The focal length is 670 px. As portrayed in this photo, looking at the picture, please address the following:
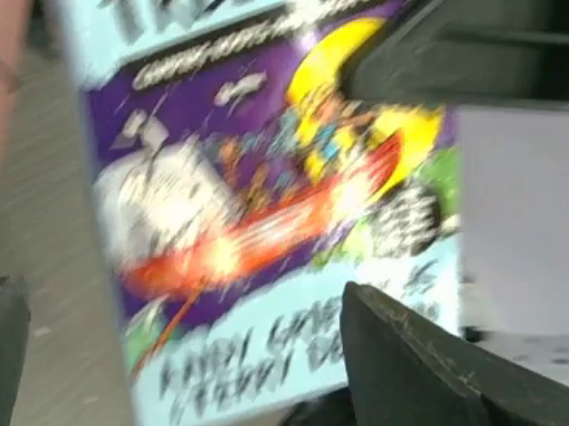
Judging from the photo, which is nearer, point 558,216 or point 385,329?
point 385,329

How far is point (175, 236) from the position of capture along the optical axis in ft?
0.673

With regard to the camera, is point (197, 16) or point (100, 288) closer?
point (197, 16)

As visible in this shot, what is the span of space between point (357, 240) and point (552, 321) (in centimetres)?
74.0

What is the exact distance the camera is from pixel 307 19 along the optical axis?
204 mm

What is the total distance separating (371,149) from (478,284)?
74.9cm

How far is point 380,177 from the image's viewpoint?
0.232m

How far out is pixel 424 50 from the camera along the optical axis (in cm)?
21.9

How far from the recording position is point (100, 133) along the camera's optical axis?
0.611ft

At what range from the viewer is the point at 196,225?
207 mm

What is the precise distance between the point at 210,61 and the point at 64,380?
34.8 centimetres

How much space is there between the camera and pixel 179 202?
202 mm

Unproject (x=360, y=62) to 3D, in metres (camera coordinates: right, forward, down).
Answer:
(0.023, 0.210, -0.046)

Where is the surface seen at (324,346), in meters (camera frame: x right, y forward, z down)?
(0.014, 0.243, 0.048)

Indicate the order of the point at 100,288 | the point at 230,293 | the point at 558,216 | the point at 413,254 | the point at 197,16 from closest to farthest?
the point at 197,16, the point at 230,293, the point at 413,254, the point at 100,288, the point at 558,216

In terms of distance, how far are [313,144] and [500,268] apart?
0.744 m

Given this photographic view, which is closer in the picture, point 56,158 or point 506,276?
point 56,158

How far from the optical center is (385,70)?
214 mm

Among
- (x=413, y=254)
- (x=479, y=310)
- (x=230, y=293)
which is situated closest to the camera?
(x=230, y=293)

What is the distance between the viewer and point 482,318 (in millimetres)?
926

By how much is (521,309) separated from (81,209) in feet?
2.034

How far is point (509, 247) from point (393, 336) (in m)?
0.815

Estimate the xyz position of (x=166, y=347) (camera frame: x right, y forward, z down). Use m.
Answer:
(-0.039, 0.216, 0.044)
